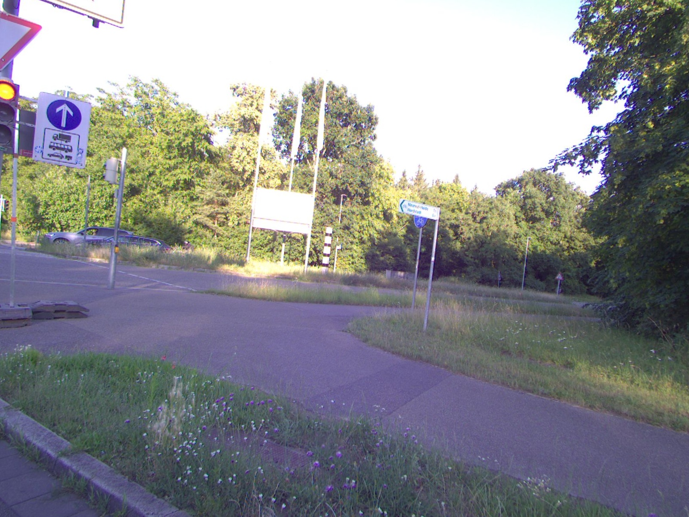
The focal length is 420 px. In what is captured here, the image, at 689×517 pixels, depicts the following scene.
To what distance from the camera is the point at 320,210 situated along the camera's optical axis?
1960 inches

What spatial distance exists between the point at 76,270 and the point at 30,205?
3007 cm

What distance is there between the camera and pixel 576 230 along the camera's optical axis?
74167mm

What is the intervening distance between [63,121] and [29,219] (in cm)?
4282

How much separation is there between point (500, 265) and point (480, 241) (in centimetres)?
479

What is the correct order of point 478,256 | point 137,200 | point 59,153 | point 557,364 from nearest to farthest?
point 59,153
point 557,364
point 137,200
point 478,256

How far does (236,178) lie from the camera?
5195 cm

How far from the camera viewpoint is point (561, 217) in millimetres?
70407

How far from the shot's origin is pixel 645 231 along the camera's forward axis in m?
8.58

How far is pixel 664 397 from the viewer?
5.50 meters

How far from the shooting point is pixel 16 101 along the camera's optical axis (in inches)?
227

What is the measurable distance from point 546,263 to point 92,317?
72.1 metres

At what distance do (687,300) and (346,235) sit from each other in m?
42.5

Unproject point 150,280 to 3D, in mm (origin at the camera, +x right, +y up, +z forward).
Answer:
(-6691, -725, 14924)

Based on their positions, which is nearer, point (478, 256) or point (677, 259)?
point (677, 259)

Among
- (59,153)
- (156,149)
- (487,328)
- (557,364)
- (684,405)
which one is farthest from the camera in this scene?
(156,149)

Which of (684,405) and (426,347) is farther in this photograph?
(426,347)

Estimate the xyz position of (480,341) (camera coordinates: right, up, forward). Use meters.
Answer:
(2.65, -1.55, 8.12)

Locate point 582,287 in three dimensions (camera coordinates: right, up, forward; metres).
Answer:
(43.94, -5.20, 76.75)

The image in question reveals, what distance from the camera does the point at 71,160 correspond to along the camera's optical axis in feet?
20.0

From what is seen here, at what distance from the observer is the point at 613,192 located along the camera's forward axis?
8953 mm

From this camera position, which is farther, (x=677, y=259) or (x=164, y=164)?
(x=164, y=164)

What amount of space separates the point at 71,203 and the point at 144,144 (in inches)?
673
